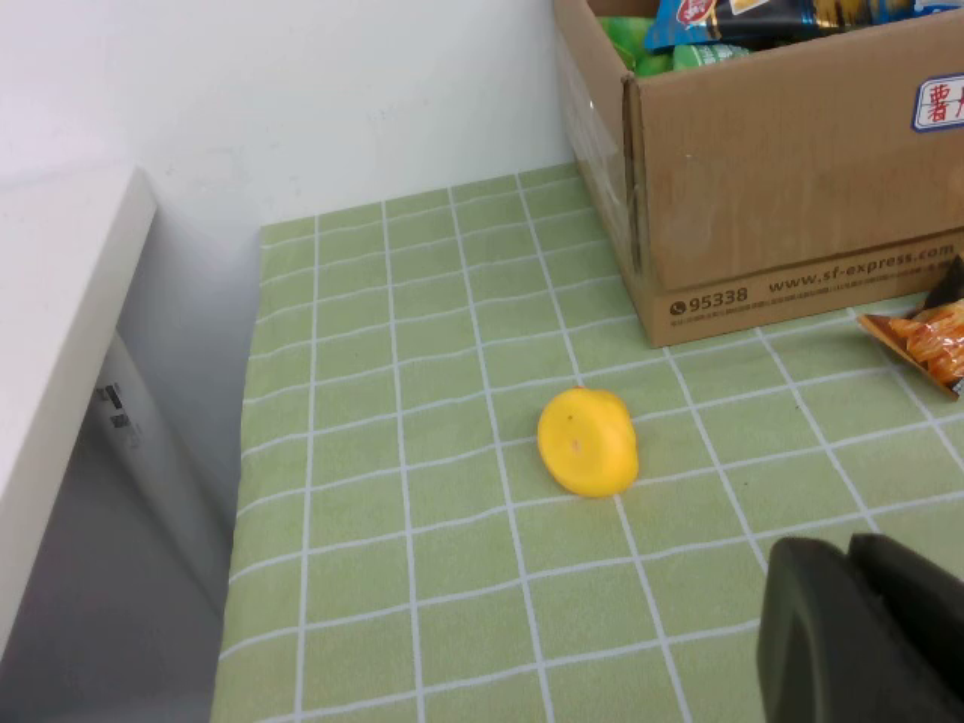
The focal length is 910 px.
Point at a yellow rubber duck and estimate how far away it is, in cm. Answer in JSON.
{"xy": [588, 440], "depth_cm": 41.9}
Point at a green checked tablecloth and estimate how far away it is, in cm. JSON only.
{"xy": [424, 499], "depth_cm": 44.7}
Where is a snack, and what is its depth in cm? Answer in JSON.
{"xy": [922, 336], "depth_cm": 44.4}
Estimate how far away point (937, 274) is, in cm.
48.2
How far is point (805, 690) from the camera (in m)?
0.094
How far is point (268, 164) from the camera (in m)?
0.662
